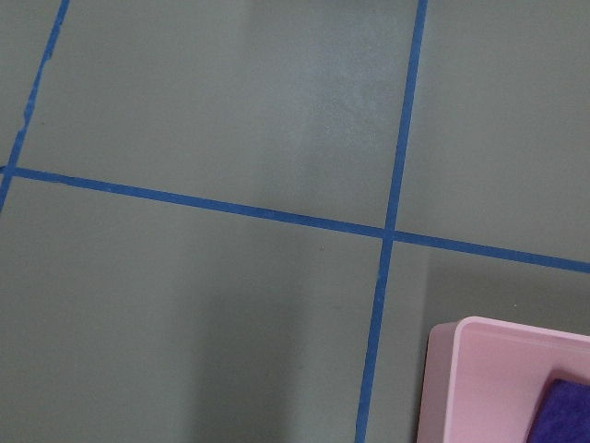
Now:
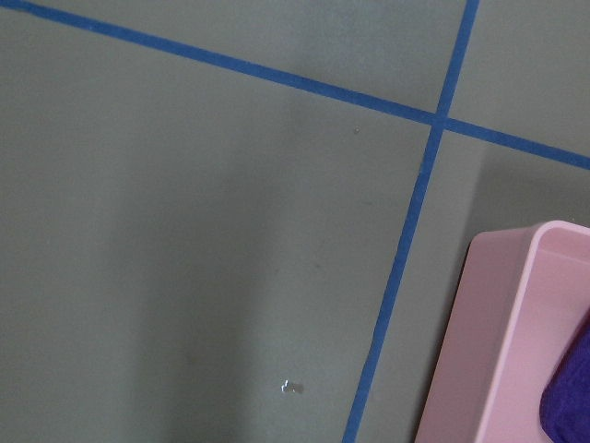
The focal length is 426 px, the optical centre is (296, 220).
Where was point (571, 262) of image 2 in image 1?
[519, 344]
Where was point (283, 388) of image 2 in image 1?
out of view
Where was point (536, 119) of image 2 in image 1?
[468, 225]
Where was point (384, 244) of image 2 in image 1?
[355, 341]
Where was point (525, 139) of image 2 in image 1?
[461, 242]
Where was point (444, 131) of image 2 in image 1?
[394, 242]
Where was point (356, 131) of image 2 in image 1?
[321, 249]
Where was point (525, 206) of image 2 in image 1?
[471, 298]
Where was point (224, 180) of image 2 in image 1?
[217, 299]
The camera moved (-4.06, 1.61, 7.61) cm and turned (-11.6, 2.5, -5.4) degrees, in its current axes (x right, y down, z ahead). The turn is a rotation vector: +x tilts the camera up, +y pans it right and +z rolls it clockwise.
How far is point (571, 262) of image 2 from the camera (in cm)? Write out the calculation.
Same point in image 1: (519, 344)
Lens distortion: small
With the camera's turn undone = (519, 344) rotated by (11.6, -2.5, 5.4) degrees = (480, 271)
Shift in x = 480 - 571 = -91 px
Pixels from centre = 480 - 296 = 184 px
Depth = (focal length * move right - pixels from centre * move ahead) / shift = (426 * (-4.06) - 184 * 7.61) / (-91) = (-1729.56 - 1400.24) / (-91) = -3129.8 / (-91) = 34.4 cm
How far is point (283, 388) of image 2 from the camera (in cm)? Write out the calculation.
Same point in image 1: out of view, so can't triangulate
Depth ≈ 34.5 cm
